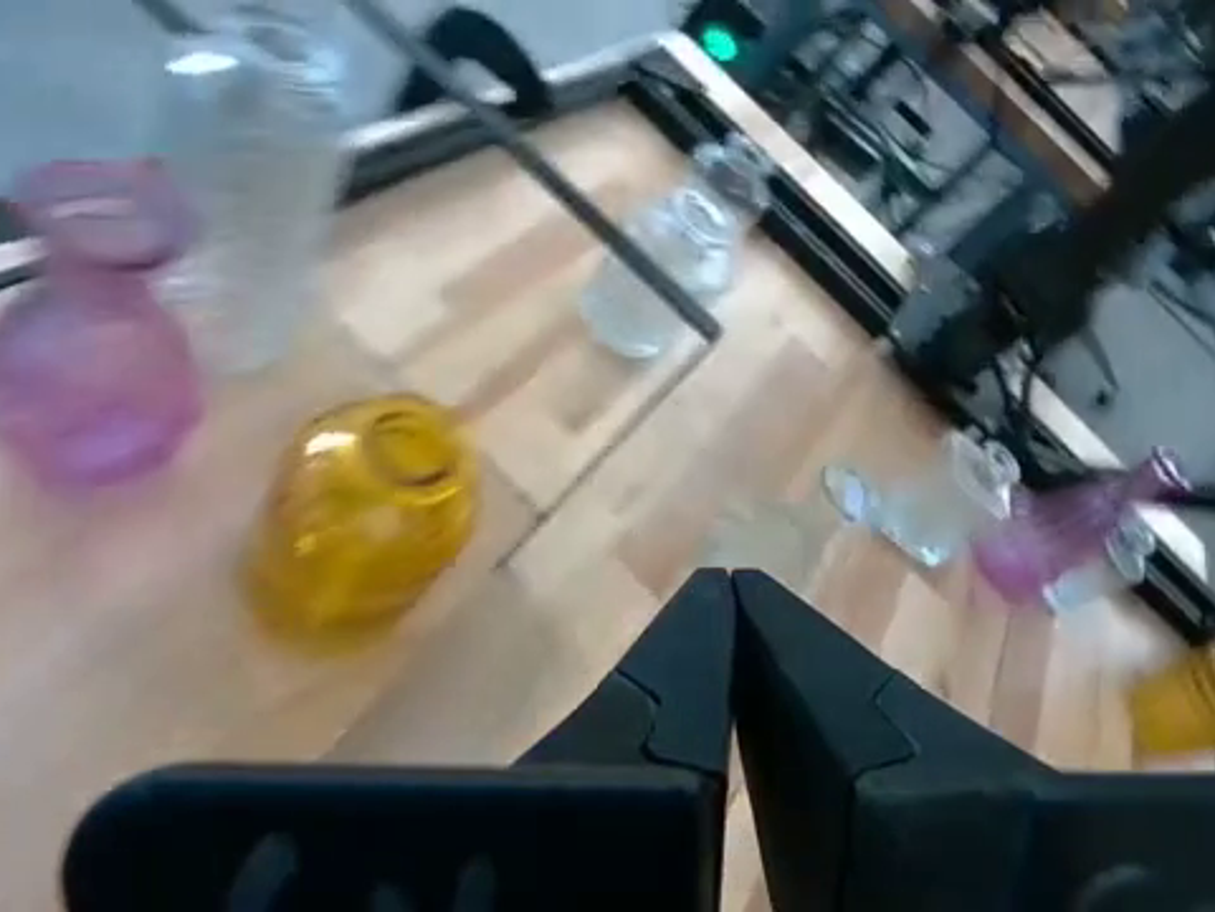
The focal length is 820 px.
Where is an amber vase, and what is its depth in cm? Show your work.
Pixel: (368, 510)
Endpoints: (274, 488), (454, 558)
Size in the image = √((454 − 274)² + (558 − 488)²) = 193 px
Actual size ≈ 5.7 cm
Depth = focal length × actual size ÷ size in the image = 820 × 5.7 ÷ 193 = 24.2 cm
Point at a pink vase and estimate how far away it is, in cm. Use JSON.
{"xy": [89, 391], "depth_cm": 23.1}
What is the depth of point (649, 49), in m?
0.722
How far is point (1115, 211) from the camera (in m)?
0.536
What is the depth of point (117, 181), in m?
0.208
